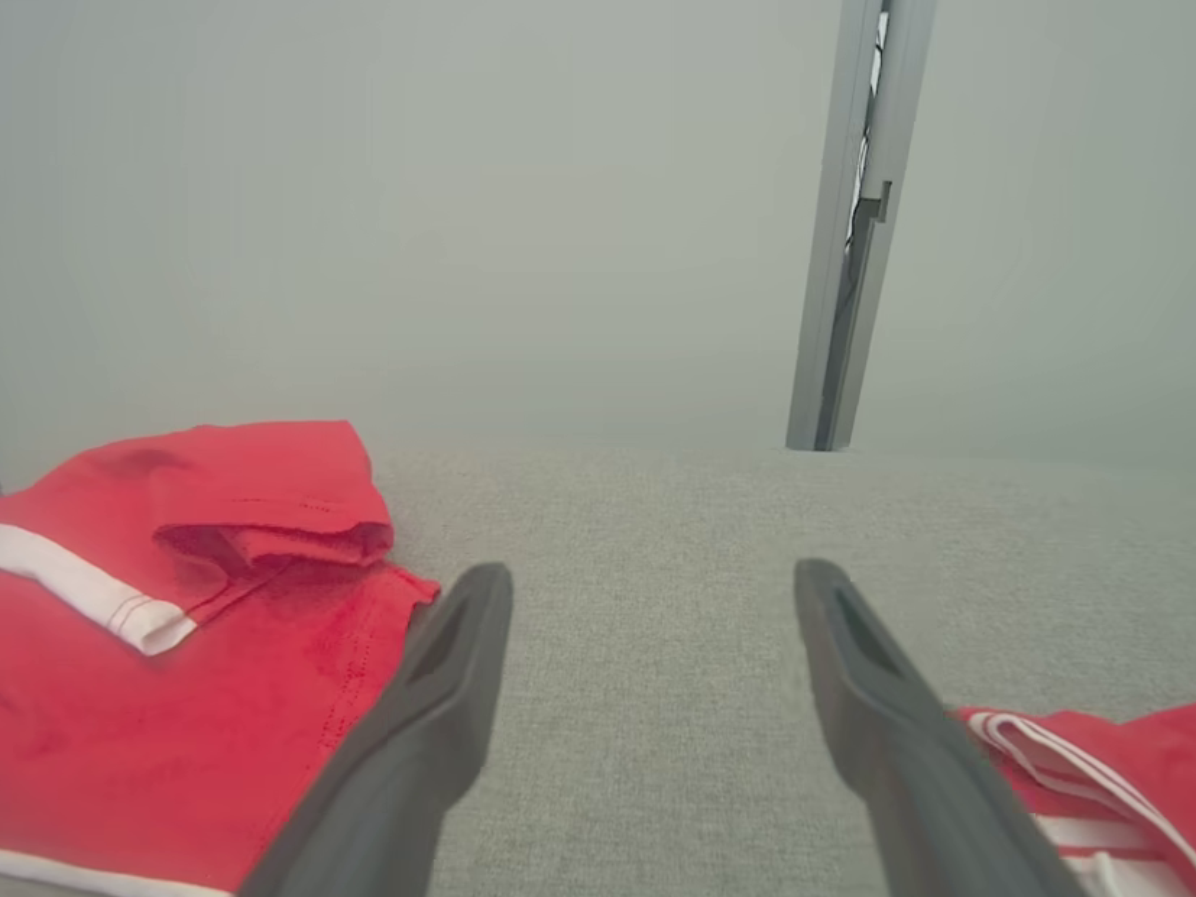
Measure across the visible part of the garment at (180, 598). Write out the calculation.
True size ≈ 18.1 cm
Opposite edges: (19, 875), (281, 425)
Size in the image = sqrt((281 - 19)^2 + (875 - 425)^2) = 521 px
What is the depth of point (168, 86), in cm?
62.4
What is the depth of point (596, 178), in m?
0.653
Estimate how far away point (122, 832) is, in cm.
19.7
